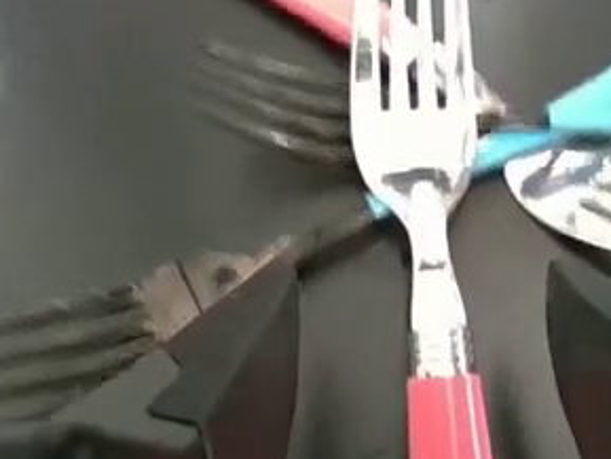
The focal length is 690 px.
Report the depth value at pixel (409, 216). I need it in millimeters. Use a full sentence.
The estimated depth of pixel (409, 216) from the camera is 142 mm.
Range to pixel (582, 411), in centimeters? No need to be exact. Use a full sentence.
The distance from the camera to pixel (582, 411) is 9 cm.
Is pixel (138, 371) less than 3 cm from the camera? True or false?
false
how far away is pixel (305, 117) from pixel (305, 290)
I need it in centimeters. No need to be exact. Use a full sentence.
Going straight from pixel (305, 290) to pixel (305, 117) covers 4 cm.
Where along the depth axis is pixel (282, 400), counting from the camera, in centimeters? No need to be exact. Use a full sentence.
Relative to the camera, pixel (282, 400) sits at a depth of 9 cm.
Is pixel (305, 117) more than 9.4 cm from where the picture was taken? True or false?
true
